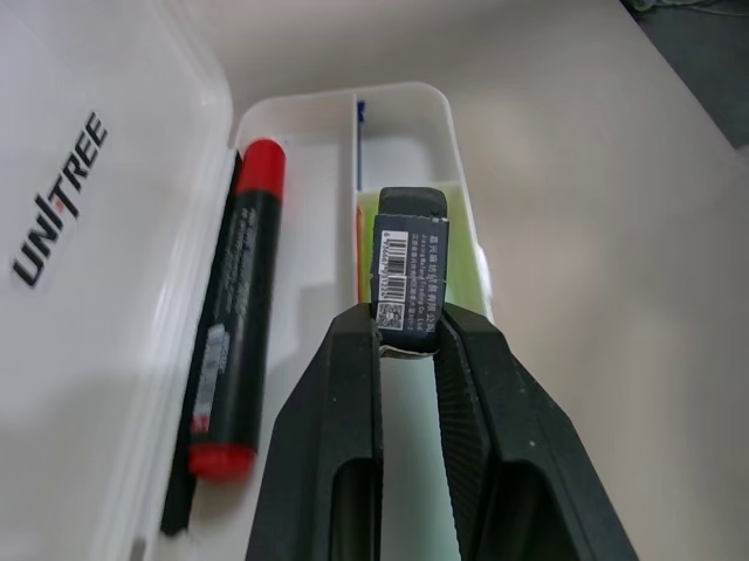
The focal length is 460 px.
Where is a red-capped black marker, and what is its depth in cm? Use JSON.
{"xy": [225, 427], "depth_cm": 11.2}
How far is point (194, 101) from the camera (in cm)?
17.0
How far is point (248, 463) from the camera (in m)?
0.113
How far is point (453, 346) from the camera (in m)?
0.081
